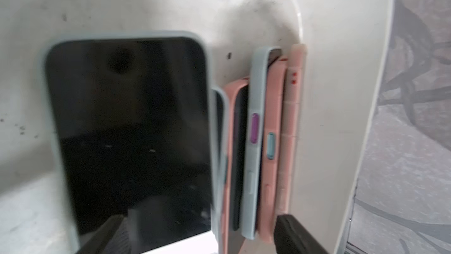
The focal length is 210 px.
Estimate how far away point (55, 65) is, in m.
0.082
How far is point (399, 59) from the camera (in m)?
0.474
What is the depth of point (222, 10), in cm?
15.1
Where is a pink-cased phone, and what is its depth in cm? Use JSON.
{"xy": [275, 85], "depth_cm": 14.4}
